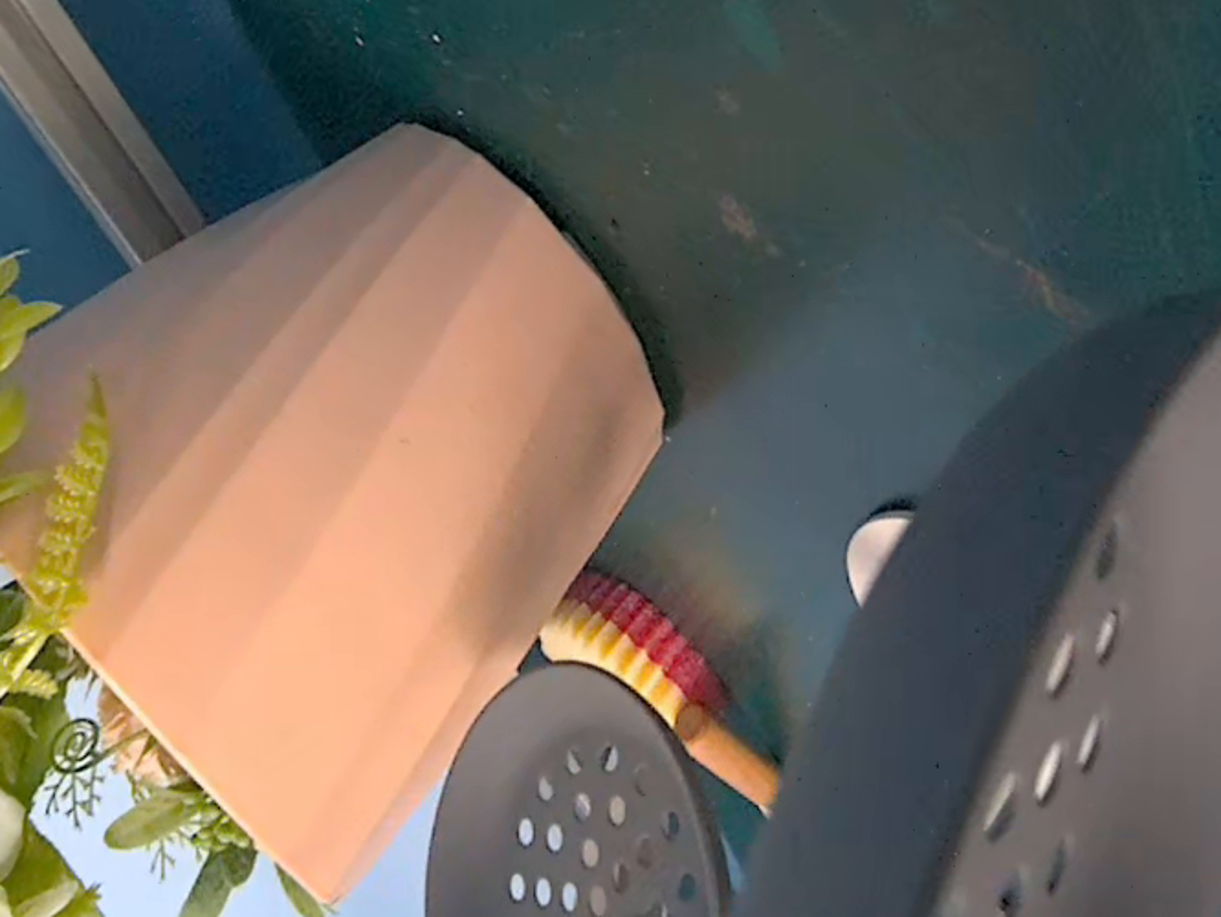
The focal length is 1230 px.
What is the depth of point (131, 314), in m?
0.379
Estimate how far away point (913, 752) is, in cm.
8.2
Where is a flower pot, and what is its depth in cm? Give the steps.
Pixel: (371, 373)
Endpoints: (112, 685), (578, 254)
Apparent span = sqrt((578 - 112)**2 + (685 - 254)**2) = 635 px
True span ~ 18.0 cm
Distance = focal length * true span / apparent span = 1230 * 18.0 / 635 = 34.9 cm
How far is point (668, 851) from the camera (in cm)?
28.2
